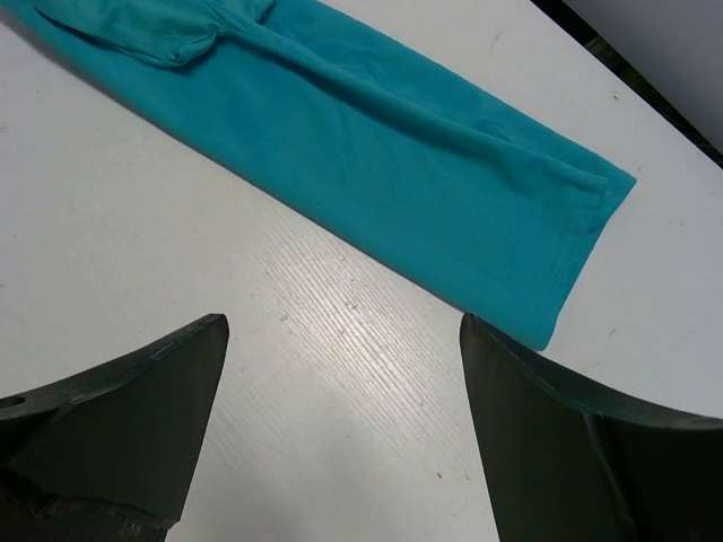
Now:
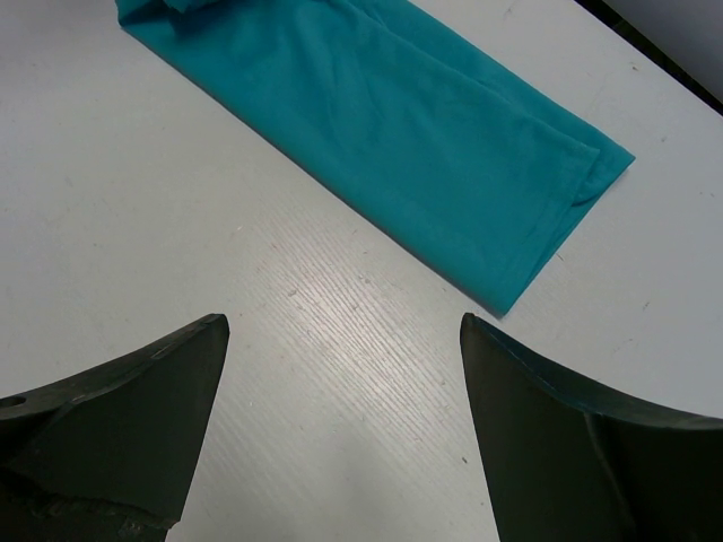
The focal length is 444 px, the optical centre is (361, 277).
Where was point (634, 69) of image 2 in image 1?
[615, 98]
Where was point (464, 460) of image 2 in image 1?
[439, 475]
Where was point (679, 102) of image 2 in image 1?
[656, 131]
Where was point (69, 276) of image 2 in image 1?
[75, 300]
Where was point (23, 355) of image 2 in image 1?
[34, 375]
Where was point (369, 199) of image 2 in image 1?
[357, 228]
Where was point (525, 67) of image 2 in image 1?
[511, 95]
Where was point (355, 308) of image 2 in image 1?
[342, 333]
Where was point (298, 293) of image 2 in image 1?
[290, 318]
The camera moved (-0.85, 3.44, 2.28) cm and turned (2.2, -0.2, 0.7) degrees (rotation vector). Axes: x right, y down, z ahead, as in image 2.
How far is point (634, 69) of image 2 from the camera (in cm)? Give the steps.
Same point in image 1: (615, 98)
Lens distortion: small
Corrected for the turn = (615, 98) rotated by (-2.2, 0.2, -0.7) degrees = (611, 114)
Shift in y = 114 − 69 = 45 px
Pixels from centre = 114 − 277 = -163 px
Depth = (focal length × move down − pixels from centre × move ahead) / shift = (444 × 3.44 − (-163) × 2.28) / 45 = (1527.36 − (-371.64)) / 45 = 1899 / 45 = 42.2 cm
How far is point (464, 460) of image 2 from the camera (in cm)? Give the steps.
Same point in image 1: (439, 475)
Lens distortion: small
Corrected for the turn = (439, 475) rotated by (-2.2, 0.2, -0.7) degrees = (445, 495)
Shift in y = 495 − 460 = 35 px
Pixels from centre = 495 − 277 = 218 px
Depth = (focal length × move down − pixels from centre × move ahead) / shift = (444 × 3.44 − 218 × 2.28) / 35 = (1527.36 − 497.04) / 35 = 1030.32 / 35 = 29.4 cm
